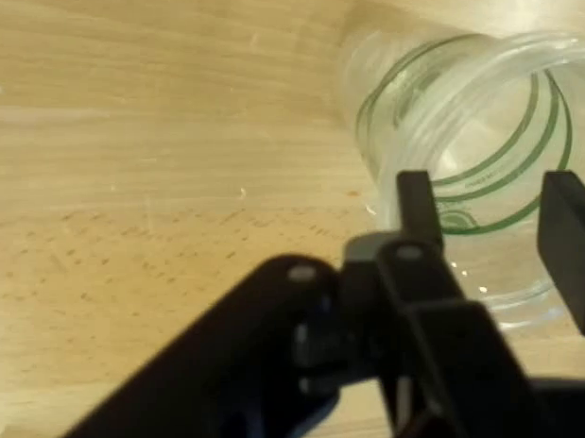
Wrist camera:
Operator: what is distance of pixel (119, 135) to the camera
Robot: Depth: 0.302 metres.
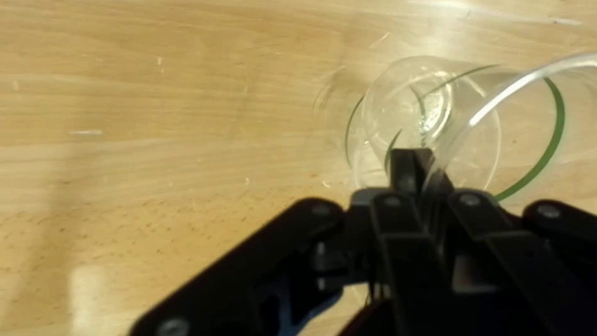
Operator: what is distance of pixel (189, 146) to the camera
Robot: Depth: 0.340 metres.
